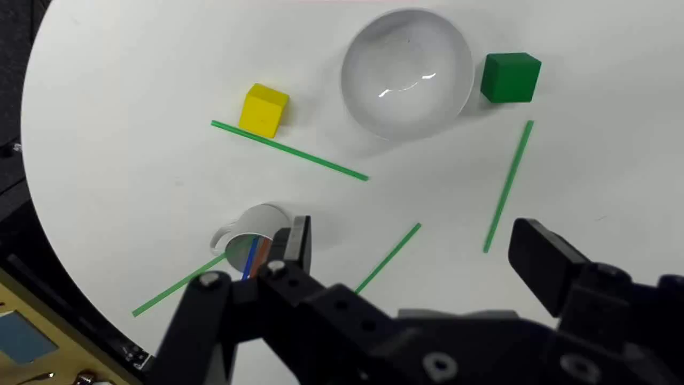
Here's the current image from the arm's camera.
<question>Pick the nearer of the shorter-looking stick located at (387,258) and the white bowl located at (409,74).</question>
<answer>white bowl</answer>
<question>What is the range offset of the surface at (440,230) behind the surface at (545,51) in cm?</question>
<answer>15.6</answer>
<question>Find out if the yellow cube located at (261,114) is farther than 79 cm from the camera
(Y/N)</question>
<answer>N</answer>
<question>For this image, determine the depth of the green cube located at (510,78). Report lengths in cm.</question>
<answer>46.1</answer>
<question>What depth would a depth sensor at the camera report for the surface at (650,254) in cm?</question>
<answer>66.2</answer>
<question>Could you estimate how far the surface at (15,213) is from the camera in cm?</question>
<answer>119.4</answer>
